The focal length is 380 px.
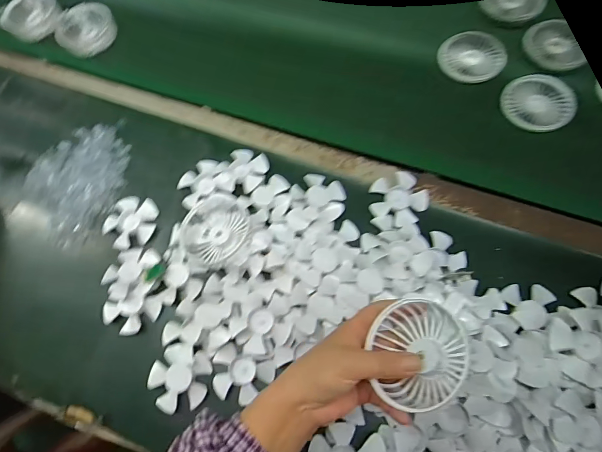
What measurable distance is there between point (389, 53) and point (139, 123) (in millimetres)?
440

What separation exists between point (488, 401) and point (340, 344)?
0.546 ft

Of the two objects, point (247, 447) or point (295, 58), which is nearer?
point (247, 447)

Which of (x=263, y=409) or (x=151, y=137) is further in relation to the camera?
(x=151, y=137)

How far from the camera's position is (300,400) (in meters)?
0.32

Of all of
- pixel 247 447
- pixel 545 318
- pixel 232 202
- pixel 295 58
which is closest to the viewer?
pixel 247 447

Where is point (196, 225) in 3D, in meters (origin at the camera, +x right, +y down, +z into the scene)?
(-0.138, -0.001, 0.504)

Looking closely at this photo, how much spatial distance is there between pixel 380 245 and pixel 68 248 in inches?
16.45

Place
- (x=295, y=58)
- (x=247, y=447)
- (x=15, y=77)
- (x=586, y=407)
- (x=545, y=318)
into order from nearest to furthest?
(x=247, y=447) < (x=586, y=407) < (x=545, y=318) < (x=15, y=77) < (x=295, y=58)

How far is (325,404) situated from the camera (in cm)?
31.8

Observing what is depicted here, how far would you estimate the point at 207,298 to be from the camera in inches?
18.54

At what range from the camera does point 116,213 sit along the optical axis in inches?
20.77

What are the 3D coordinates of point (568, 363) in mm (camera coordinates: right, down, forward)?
(271, 140, 388)

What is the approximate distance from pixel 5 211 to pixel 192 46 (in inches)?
18.87

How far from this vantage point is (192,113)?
593mm

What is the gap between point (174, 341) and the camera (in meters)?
0.45

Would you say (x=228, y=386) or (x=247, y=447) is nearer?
(x=247, y=447)

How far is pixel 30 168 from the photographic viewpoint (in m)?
0.56

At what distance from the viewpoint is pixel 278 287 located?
458mm

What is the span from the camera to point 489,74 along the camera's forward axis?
563 mm

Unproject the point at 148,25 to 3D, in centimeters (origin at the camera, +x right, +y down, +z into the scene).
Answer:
(-31.5, -41.3, 79.0)

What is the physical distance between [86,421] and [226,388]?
172 millimetres

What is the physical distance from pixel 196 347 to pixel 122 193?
0.802 feet
